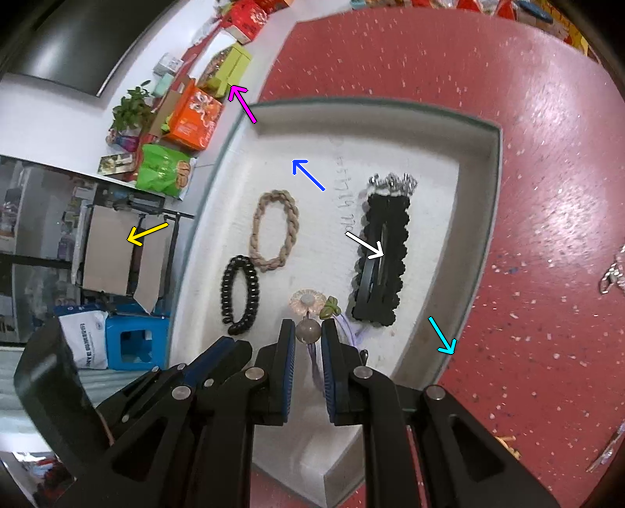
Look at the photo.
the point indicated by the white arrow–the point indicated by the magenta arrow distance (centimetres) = 156
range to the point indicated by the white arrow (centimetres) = 13
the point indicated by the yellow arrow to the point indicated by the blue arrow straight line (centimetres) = 113
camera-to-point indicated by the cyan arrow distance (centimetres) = 10
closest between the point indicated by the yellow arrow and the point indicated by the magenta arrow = point indicated by the yellow arrow
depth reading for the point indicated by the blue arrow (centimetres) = 18
